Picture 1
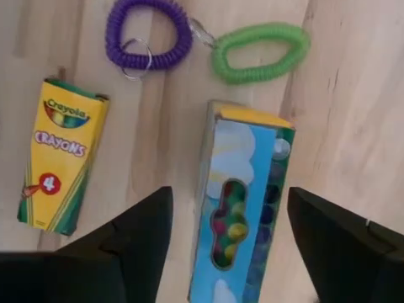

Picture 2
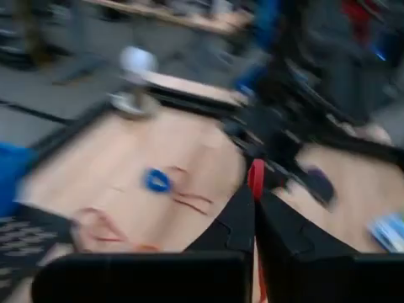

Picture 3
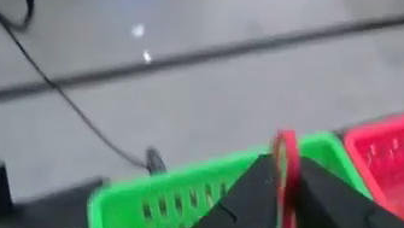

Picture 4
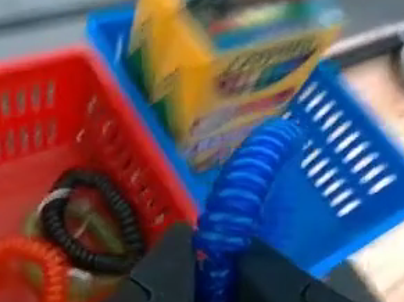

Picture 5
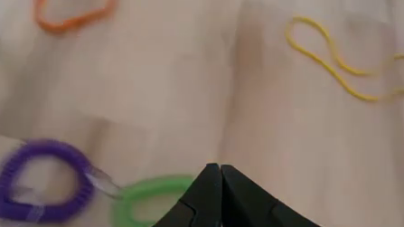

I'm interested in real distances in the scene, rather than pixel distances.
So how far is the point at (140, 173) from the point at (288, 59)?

The distance from the point at (140, 173) to the point at (288, 59) is 143 mm.

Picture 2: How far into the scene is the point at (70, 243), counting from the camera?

From the lens, the point at (70, 243) is about 282 mm away.

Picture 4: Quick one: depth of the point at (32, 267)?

The depth of the point at (32, 267) is 184 mm.

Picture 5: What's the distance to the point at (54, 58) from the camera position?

The camera is separated from the point at (54, 58) by 197 mm.

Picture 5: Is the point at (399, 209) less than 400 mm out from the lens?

Yes.

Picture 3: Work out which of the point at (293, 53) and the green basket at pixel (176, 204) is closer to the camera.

Comparing the point at (293, 53) and the green basket at pixel (176, 204), the smaller distance from the camera belongs to the green basket at pixel (176, 204).

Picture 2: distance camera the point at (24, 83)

The camera depth at the point at (24, 83) is 2527 mm.

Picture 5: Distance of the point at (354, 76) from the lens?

Along the camera's viewing axis, the point at (354, 76) is 237 mm out.

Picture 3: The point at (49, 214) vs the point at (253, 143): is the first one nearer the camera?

Yes.

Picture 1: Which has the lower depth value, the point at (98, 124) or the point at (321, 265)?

For the point at (98, 124) versus the point at (321, 265), closer to the camera is the point at (321, 265).

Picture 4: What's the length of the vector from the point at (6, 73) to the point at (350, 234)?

Straight-line distance, the point at (6, 73) to the point at (350, 234): 188 mm.

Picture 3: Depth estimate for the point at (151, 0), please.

Seen from the camera, the point at (151, 0) lies at a depth of 1938 mm.

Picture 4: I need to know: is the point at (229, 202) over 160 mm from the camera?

No.

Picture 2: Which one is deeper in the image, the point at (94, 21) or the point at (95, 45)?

From the camera's viewpoint, the farther of the point at (95, 45) and the point at (94, 21) is the point at (94, 21).

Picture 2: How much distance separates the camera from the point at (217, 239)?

As far as I can tell, the point at (217, 239) is 65 mm from the camera.

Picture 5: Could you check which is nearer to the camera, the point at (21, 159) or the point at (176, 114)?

Of the point at (176, 114) and the point at (21, 159), the one nearer the lens is the point at (21, 159).

